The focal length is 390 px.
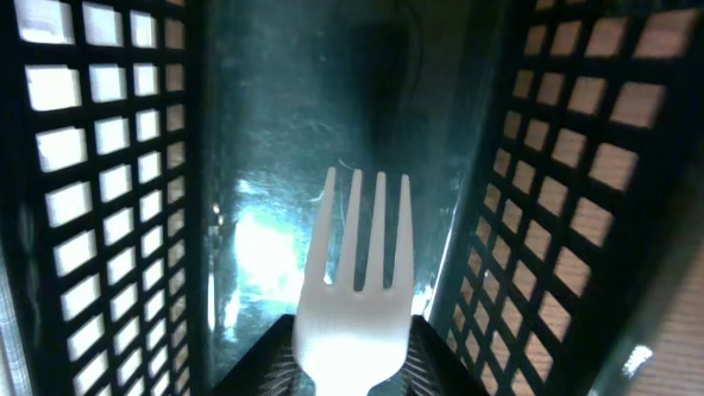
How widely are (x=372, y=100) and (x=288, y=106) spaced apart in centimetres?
3.0

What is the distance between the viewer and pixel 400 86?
5.38 inches

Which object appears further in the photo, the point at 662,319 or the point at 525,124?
the point at 662,319

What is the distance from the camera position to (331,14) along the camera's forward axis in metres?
0.130

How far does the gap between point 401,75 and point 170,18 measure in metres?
0.074

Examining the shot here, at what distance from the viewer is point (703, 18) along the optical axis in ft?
0.208

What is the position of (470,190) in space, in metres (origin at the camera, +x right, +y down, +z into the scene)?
(0.044, -0.003, 0.145)

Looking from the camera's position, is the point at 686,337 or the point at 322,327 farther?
the point at 686,337

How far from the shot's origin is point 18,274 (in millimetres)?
72

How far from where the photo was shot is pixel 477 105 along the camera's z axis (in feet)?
0.453

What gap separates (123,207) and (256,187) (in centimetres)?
5.3

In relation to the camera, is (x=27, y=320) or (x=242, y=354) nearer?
(x=27, y=320)

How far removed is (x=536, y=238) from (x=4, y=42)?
0.117 meters

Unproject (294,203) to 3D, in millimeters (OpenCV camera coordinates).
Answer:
(-23, 2, 151)

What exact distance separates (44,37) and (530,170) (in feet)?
0.373

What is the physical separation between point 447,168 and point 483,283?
0.045 m

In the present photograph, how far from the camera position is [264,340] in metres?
0.080

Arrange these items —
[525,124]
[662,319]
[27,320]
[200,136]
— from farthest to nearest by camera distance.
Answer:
[662,319]
[200,136]
[525,124]
[27,320]

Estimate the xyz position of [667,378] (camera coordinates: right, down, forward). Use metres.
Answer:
(0.152, 0.087, 0.185)

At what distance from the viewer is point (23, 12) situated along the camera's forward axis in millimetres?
65

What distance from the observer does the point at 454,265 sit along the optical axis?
0.152 m

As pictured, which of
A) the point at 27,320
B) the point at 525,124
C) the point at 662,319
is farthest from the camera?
the point at 662,319

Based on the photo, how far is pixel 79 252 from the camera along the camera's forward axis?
0.088 meters
